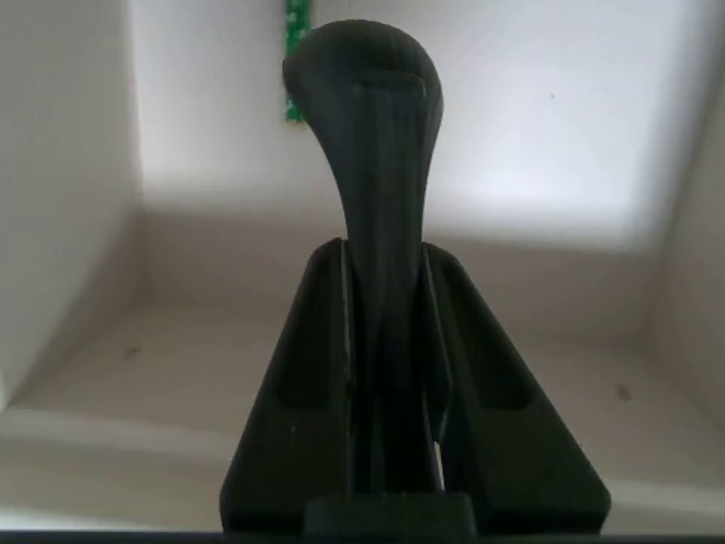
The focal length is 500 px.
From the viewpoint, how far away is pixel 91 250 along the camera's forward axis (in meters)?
0.269

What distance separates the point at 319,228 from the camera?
315mm

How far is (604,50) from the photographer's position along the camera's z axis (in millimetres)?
280

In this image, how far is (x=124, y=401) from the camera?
24.3 cm

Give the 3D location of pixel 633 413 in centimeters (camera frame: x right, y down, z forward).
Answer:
(14.3, 7.5, 26.6)

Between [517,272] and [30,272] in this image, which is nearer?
[30,272]

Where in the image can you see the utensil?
(372,180)

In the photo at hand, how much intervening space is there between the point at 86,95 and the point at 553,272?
0.290 metres

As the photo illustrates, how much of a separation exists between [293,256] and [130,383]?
0.123m

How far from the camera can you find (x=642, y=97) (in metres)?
0.287

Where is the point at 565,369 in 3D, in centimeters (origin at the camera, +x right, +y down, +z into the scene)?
(12.0, 5.8, 29.8)

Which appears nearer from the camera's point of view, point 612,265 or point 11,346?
point 11,346

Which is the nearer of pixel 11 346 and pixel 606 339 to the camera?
pixel 11 346

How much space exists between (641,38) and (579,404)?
0.670ft

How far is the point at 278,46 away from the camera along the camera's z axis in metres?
0.273

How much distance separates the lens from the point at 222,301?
0.336 meters

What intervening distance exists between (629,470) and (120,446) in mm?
232

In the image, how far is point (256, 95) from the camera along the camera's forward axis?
28.6 centimetres
